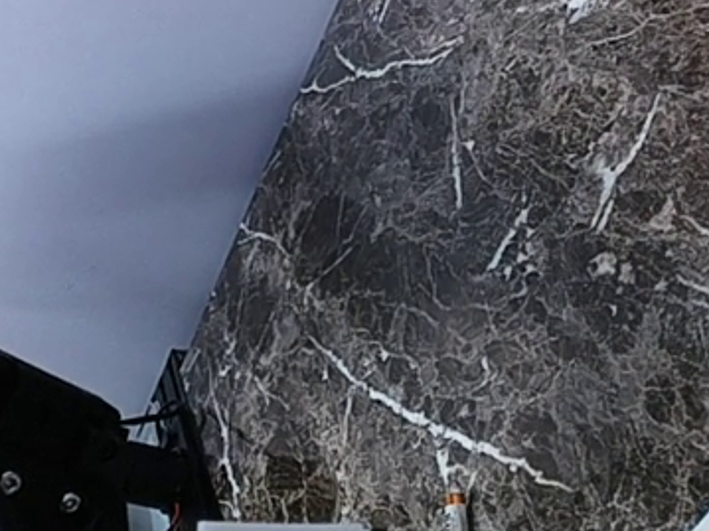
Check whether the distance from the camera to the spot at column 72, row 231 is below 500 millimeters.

No.

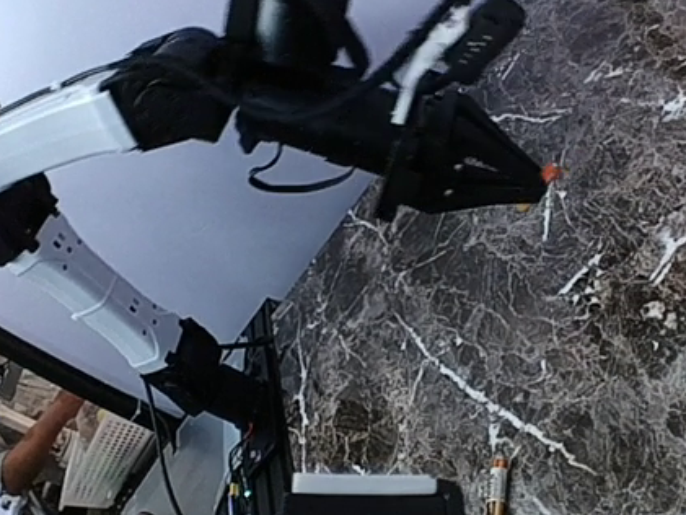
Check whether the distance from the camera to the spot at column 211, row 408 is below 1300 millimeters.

Yes.

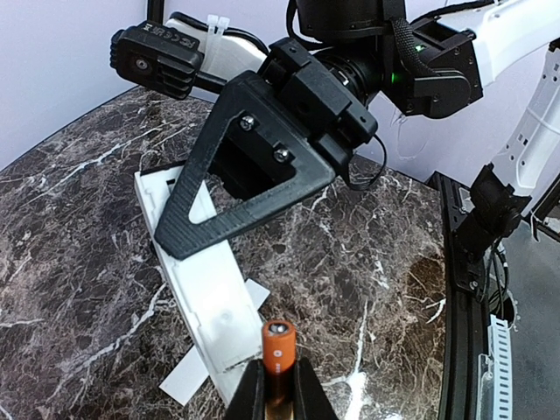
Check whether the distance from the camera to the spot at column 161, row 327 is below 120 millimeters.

No.

